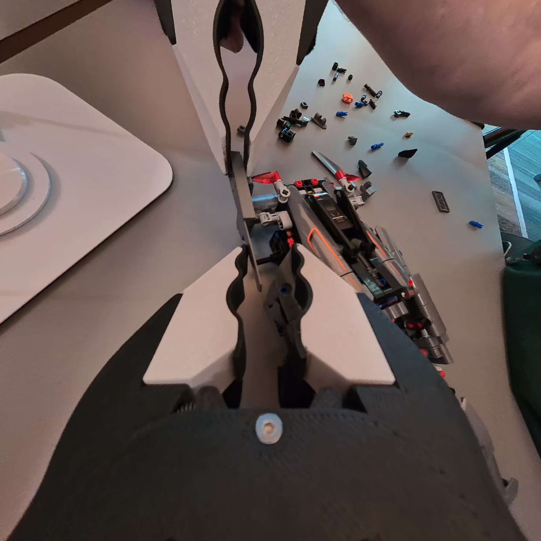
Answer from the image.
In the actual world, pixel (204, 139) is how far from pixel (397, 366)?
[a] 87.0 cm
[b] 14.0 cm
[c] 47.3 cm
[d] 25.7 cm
d
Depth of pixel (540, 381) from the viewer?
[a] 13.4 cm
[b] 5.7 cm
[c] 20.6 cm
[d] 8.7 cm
c
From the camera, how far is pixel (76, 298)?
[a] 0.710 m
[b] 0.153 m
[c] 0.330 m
b
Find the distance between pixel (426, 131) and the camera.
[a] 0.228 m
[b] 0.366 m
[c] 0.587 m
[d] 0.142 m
b
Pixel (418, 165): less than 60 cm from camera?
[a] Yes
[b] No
a
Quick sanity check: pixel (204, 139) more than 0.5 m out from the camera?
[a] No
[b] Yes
a
